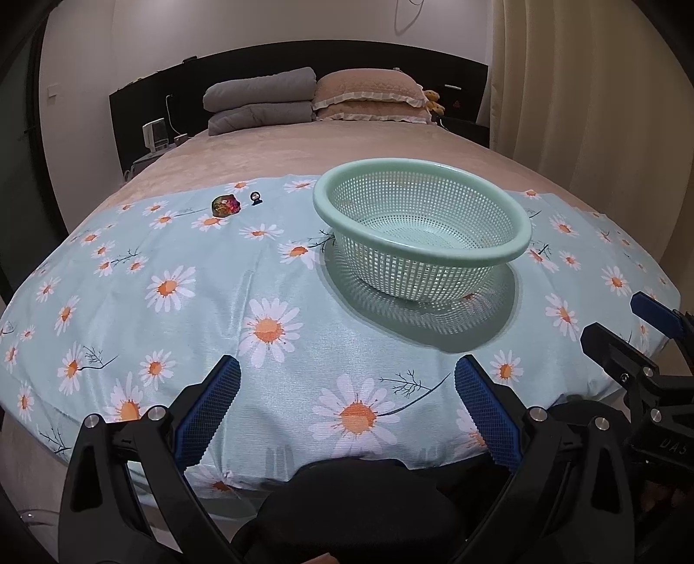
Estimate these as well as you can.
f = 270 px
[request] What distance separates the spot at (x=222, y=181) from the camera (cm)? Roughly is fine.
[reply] 48
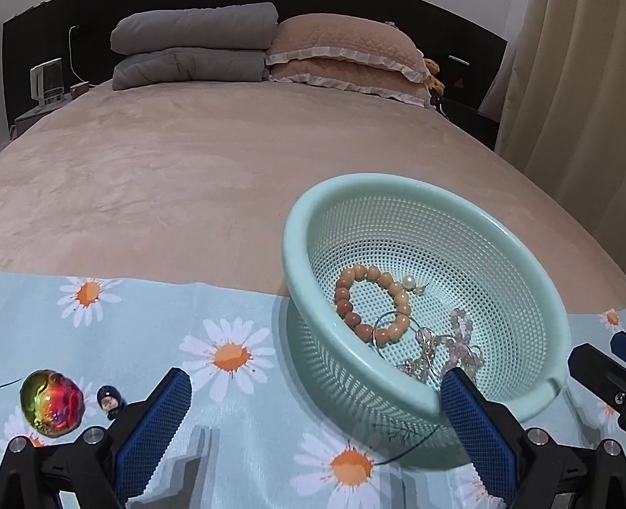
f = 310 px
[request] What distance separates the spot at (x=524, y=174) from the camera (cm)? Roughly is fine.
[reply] 125
